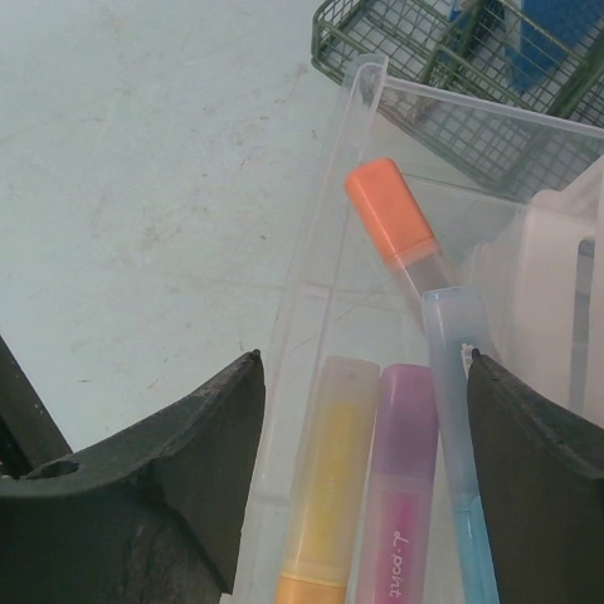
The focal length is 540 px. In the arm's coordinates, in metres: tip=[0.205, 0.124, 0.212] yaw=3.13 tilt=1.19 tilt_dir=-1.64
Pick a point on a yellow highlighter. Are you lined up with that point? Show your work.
Yellow highlighter: pixel (334, 453)
Spot straight below the gripper: (341, 389)
Offset right in the image ≈ -0.002 m
Offset up in the image ≈ -0.023 m
Image right, in the arm's axes = (cos(yaw), sin(yaw)) = (cos(3.13), sin(3.13)) = (-1.000, 0.012)
Image up, in the arm's axes = (-sin(yaw), cos(yaw)) = (-0.012, -1.000)
Move = offset right * image right + offset up * image up = -0.002 * (-1.000, 0.012) + (-0.023) * (-0.012, -1.000) = (0.002, 0.023) m
Goal = tip + move = (0.205, 0.124) + (0.002, 0.023) = (0.207, 0.147) m
Length of the move = sqrt(0.002^2 + 0.023^2) = 0.023 m
Lined up (within 0.02 m)? 0.023 >= 0.02, so no
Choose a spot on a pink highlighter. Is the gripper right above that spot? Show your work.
Pink highlighter: pixel (404, 428)
Spot straight below the gripper: (341, 389)
Offset right in the image ≈ 0.023 m
Offset up in the image ≈ -0.014 m
Image right, in the arm's axes = (cos(yaw), sin(yaw)) = (cos(3.13), sin(3.13)) = (-1.000, 0.012)
Image up, in the arm's axes = (-sin(yaw), cos(yaw)) = (-0.012, -1.000)
Move = offset right * image right + offset up * image up = 0.023 * (-1.000, 0.012) + (-0.014) * (-0.012, -1.000) = (-0.023, 0.014) m
Goal = tip + move = (0.205, 0.124) + (-0.023, 0.014) = (0.182, 0.138) m
Length of the move = sqrt((-0.023)^2 + 0.014^2) = 0.027 m
Lined up (within 0.02 m)? 0.027 >= 0.02, so no
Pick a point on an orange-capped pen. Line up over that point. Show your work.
Orange-capped pen: pixel (375, 185)
Spot straight below the gripper: (341, 389)
Offset right in the image ≈ 0.012 m
Offset up in the image ≈ 0.082 m
Image right, in the arm's axes = (cos(yaw), sin(yaw)) = (cos(3.13), sin(3.13)) = (-1.000, 0.012)
Image up, in the arm's axes = (-sin(yaw), cos(yaw)) = (-0.012, -1.000)
Move = offset right * image right + offset up * image up = 0.012 * (-1.000, 0.012) + 0.082 * (-0.012, -1.000) = (-0.013, -0.082) m
Goal = tip + move = (0.205, 0.124) + (-0.013, -0.082) = (0.192, 0.042) m
Length of the move = sqrt((-0.013)^2 + (-0.082)^2) = 0.083 m
Lined up already (within 0.02 m)? 0.083 >= 0.02, so no
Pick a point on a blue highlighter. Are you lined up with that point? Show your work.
Blue highlighter: pixel (453, 307)
Spot straight below the gripper: (341, 389)
Offset right in the image ≈ 0.038 m
Offset up in the image ≈ 0.027 m
Image right, in the arm's axes = (cos(yaw), sin(yaw)) = (cos(3.13), sin(3.13)) = (-1.000, 0.012)
Image up, in the arm's axes = (-sin(yaw), cos(yaw)) = (-0.012, -1.000)
Move = offset right * image right + offset up * image up = 0.038 * (-1.000, 0.012) + 0.027 * (-0.012, -1.000) = (-0.038, -0.027) m
Goal = tip + move = (0.205, 0.124) + (-0.038, -0.027) = (0.167, 0.097) m
Length of the move = sqrt((-0.038)^2 + (-0.027)^2) = 0.047 m
Lined up (within 0.02 m)? 0.047 >= 0.02, so no
